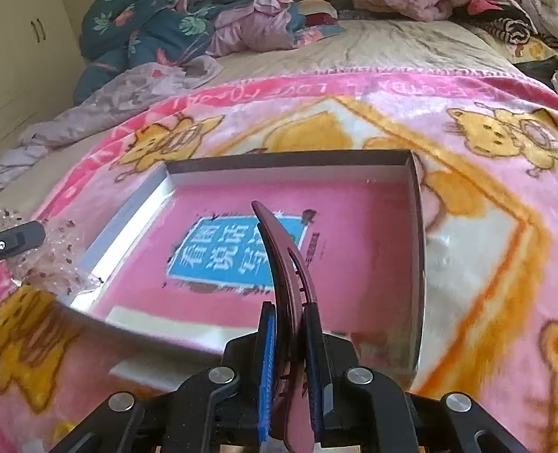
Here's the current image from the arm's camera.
**what is distance of the spot at (233, 240) to the camera**
Approximately 303mm

**What's the front-to-back distance from the spot at (290, 96) to the spot at (239, 24), relative to the camera?**
Approximately 513mm

**Looking from the camera, how much further away is the spot at (100, 66) than the spot at (207, 80)?**
Approximately 163mm

